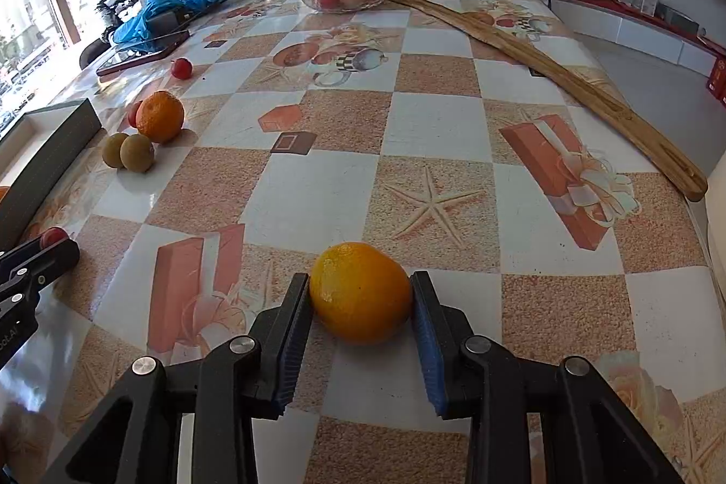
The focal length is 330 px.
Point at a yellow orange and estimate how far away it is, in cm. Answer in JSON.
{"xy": [358, 289], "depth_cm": 10.1}
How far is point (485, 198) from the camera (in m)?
0.153
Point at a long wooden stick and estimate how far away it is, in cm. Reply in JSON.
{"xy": [512, 44], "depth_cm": 24.4}
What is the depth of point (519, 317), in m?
0.113
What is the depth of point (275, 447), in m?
0.089
